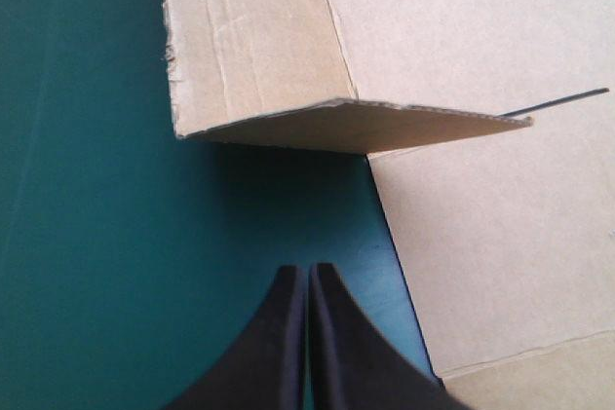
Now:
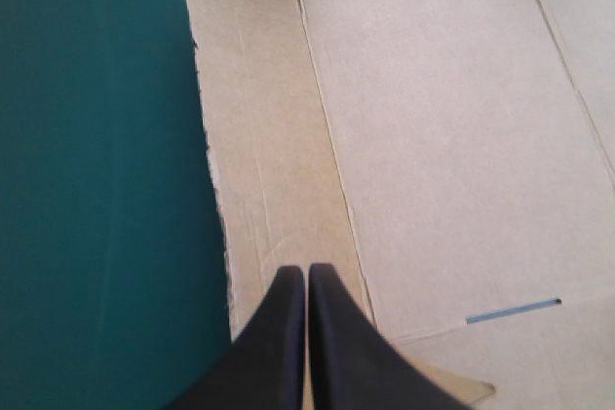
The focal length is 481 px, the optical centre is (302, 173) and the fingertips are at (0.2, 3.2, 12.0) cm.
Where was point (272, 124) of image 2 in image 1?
out of view
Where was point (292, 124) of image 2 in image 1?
out of view
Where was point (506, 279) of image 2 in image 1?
[535, 71]
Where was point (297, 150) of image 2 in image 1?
out of view
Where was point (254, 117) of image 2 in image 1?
out of view
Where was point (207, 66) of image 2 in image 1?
out of view
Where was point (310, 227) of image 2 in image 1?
[282, 13]
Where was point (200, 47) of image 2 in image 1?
out of view
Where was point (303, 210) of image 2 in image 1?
out of view
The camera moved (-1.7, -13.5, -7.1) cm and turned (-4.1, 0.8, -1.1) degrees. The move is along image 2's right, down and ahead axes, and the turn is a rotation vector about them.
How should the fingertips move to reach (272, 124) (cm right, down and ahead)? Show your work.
Match in image 1: out of view, so can't triangulate
Depth by eye ≈ 32.7 cm
Right of the camera = (x - centre x) * depth / focal length = (272 - 302) * 32.7 / 481 = -2.0 cm
Down from the camera = (y - centre y) * depth / focal length = (124 - 173) * 32.7 / 481 = -3.3 cm
From the fingertips = (right, down, depth) - fingertips = (-2.0, -3.3, 32.7) - (0.2, 3.2, 12.0) = (-2.2, -6.5, 20.7) cm
Between the fingers? no
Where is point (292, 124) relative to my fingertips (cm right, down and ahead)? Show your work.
Match in image 1: out of view, so can't triangulate
Depth by eye ≈ 33.7 cm
Right of the camera = (x - centre x) * depth / focal length = (292 - 302) * 33.7 / 481 = -0.7 cm
Down from the camera = (y - centre y) * depth / focal length = (124 - 173) * 33.7 / 481 = -3.4 cm
From the fingertips = (right, down, depth) - fingertips = (-0.7, -3.4, 33.7) - (0.2, 3.2, 12.0) = (-0.9, -6.6, 21.7) cm
Between the fingers? no
